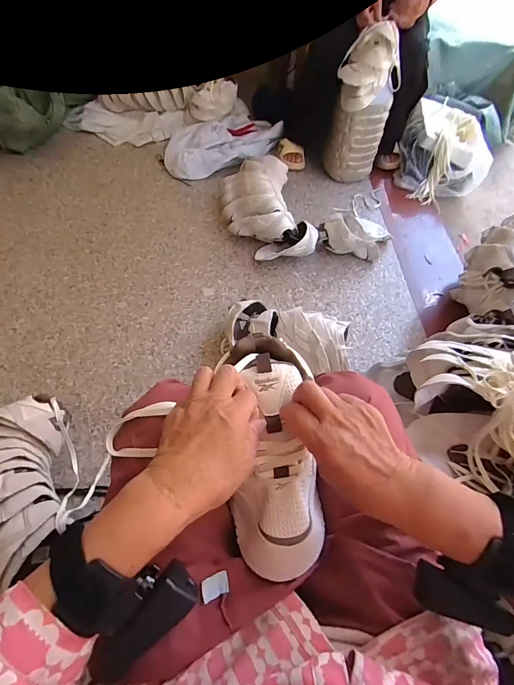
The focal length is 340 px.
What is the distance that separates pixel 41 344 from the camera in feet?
2.96

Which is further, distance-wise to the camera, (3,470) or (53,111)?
(53,111)

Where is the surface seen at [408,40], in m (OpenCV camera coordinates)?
(0.472, -0.946, 1.059)

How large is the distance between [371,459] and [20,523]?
60.8 cm

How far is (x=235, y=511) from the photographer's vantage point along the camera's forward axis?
36.0 centimetres

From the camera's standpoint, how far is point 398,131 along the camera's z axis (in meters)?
1.31

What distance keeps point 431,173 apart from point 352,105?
0.45 m

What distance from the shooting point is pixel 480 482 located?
22.62 inches

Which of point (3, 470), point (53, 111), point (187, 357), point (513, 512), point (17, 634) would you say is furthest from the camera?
point (53, 111)

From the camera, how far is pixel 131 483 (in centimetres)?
25.0

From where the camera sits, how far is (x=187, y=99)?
150.1cm

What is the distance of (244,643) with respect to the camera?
0.927 ft

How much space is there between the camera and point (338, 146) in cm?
125.1

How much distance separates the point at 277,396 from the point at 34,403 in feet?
1.99

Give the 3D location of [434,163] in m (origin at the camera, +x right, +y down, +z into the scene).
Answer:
(0.689, -0.694, 1.313)

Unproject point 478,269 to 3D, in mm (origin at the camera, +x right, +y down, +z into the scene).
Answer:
(598, -197, 916)

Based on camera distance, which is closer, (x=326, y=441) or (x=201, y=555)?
(x=326, y=441)

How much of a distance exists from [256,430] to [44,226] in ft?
3.87

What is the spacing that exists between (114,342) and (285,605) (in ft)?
2.54

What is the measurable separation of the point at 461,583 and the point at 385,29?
1351mm

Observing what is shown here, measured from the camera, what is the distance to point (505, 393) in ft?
1.67

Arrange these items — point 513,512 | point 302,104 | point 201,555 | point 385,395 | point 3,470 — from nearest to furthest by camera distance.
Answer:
point 513,512 < point 201,555 < point 385,395 < point 3,470 < point 302,104

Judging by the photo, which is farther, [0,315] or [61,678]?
[0,315]
